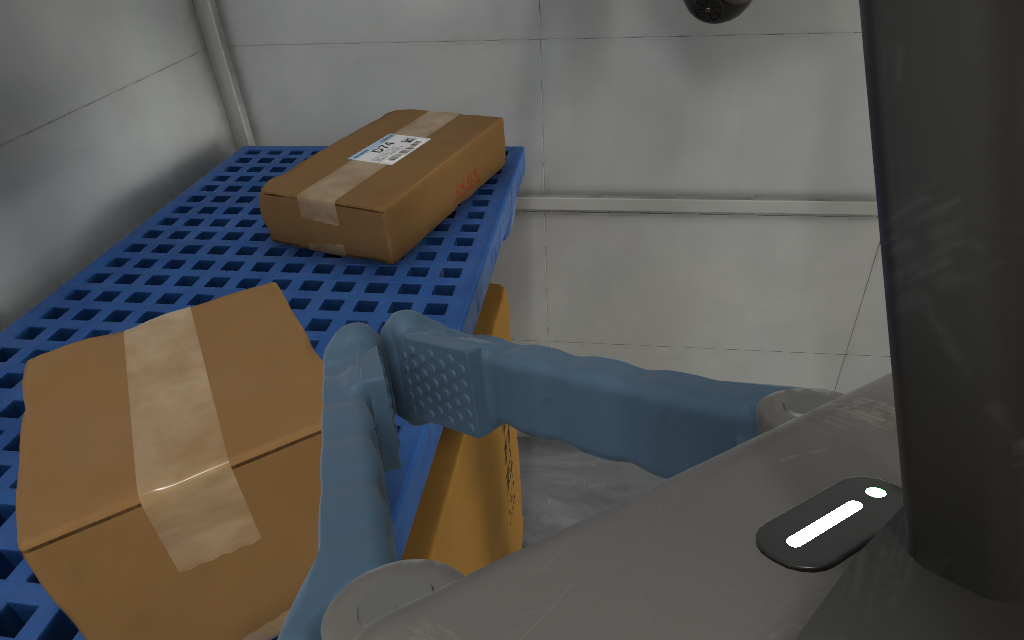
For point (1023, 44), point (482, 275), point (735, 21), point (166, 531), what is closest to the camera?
point (1023, 44)

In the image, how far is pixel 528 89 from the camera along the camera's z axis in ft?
3.553

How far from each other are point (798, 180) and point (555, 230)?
423mm

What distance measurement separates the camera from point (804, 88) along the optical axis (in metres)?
1.022

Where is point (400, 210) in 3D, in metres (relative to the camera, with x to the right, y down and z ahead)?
(-0.130, -0.128, 0.770)

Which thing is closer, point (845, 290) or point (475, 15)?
point (475, 15)

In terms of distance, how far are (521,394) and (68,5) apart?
37.63 inches

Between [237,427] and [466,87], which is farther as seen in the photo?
[466,87]

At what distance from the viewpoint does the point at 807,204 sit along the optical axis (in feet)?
3.654

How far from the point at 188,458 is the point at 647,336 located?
1.094 meters

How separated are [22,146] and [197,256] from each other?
0.222m

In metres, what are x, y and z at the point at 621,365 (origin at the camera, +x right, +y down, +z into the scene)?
(0.025, 0.010, 0.150)

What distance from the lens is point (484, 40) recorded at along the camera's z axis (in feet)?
3.444

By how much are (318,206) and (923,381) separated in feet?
2.589

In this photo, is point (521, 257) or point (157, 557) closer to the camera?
point (157, 557)

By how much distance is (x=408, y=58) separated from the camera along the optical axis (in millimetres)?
1082

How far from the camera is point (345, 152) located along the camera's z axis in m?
0.890

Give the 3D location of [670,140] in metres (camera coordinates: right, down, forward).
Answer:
(0.264, -0.299, 1.098)

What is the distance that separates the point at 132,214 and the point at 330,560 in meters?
1.018

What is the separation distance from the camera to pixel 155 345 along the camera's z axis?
1.357ft

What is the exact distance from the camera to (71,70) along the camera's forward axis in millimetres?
832

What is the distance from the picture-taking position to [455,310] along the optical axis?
69.8 centimetres

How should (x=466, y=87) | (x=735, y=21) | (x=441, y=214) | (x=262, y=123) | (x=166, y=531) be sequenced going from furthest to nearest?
(x=262, y=123)
(x=466, y=87)
(x=735, y=21)
(x=441, y=214)
(x=166, y=531)
